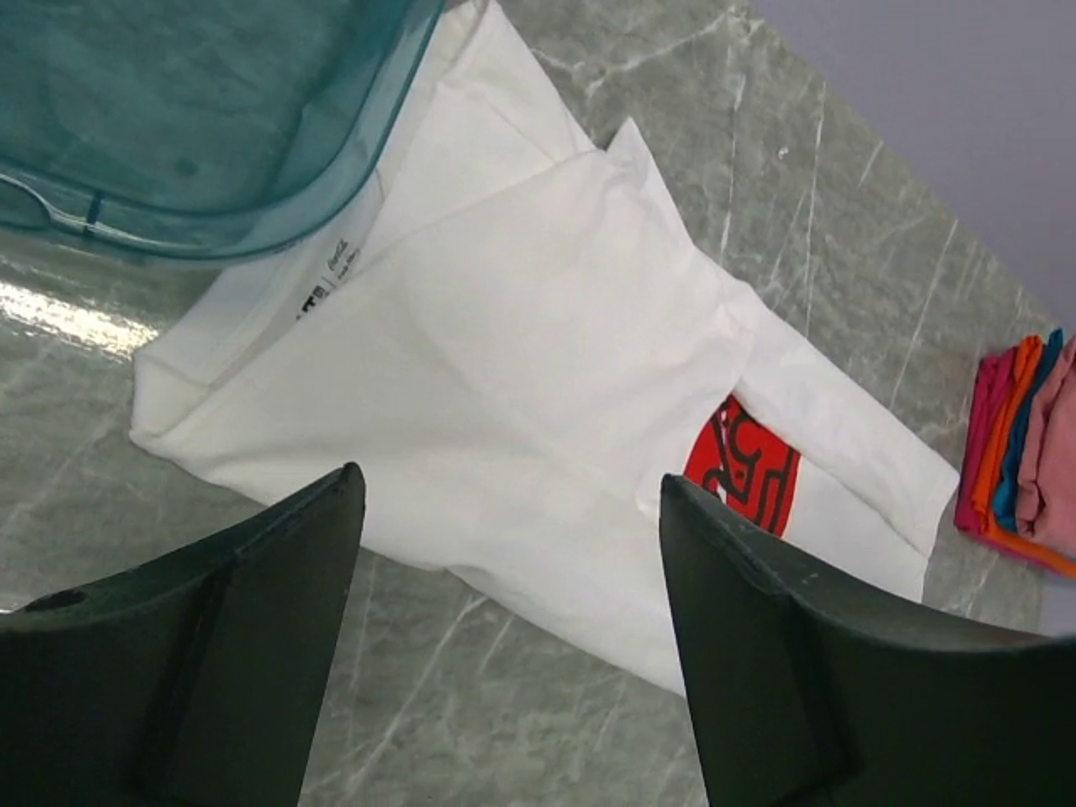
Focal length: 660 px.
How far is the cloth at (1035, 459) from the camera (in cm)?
64.1
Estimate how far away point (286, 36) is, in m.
0.317
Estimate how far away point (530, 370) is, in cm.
39.0
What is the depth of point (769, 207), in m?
0.514
